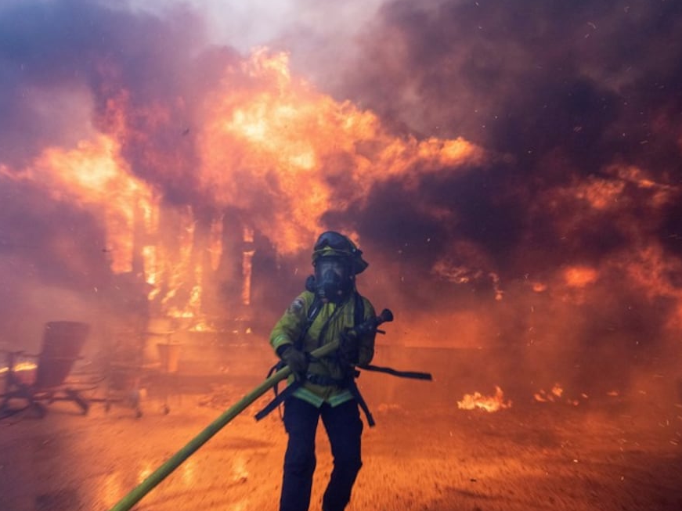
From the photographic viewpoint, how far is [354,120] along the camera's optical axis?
12.8 meters

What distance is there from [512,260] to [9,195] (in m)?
20.6

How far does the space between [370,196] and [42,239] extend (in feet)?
48.0

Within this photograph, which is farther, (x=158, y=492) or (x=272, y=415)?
(x=272, y=415)

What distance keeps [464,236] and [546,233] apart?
2.33 metres

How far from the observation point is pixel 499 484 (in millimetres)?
4431

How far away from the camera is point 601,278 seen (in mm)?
11512

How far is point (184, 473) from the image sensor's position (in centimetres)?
458

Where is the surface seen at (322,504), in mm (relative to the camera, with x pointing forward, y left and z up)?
(3384, 159, -2159)

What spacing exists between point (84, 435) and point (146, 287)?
10.7 metres

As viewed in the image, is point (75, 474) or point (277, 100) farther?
point (277, 100)

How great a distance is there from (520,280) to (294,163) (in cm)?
817

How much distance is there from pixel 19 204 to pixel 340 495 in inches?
786

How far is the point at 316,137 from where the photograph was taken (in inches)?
503

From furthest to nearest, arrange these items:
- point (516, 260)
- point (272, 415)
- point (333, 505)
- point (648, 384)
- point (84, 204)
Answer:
point (84, 204) > point (516, 260) > point (648, 384) > point (272, 415) > point (333, 505)

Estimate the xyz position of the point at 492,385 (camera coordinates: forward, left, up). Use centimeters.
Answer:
(1004, -384, -329)

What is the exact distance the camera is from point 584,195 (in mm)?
11486

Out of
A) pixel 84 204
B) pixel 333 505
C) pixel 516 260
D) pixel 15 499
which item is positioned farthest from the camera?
pixel 84 204

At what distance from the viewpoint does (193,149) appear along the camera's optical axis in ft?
46.3

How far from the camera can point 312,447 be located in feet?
9.90

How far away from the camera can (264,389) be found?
302 cm

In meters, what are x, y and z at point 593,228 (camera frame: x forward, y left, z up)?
(11.47, -7.23, 0.76)
